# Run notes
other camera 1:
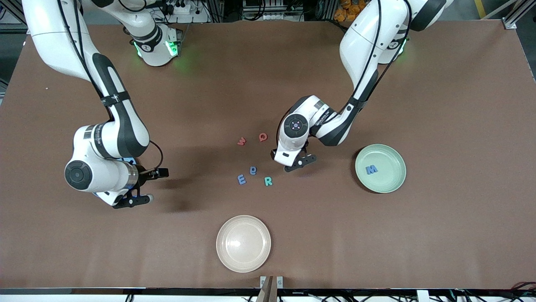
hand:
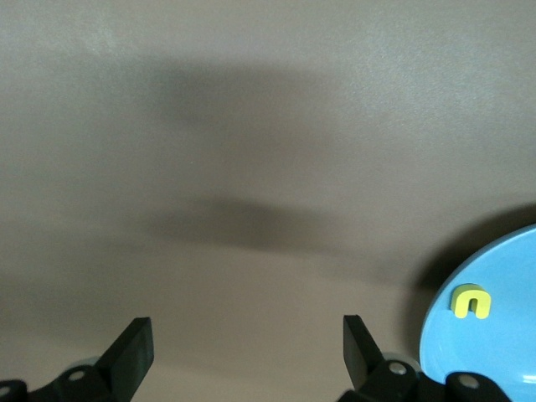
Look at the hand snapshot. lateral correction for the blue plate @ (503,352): right
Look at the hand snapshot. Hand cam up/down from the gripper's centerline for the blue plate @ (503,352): down
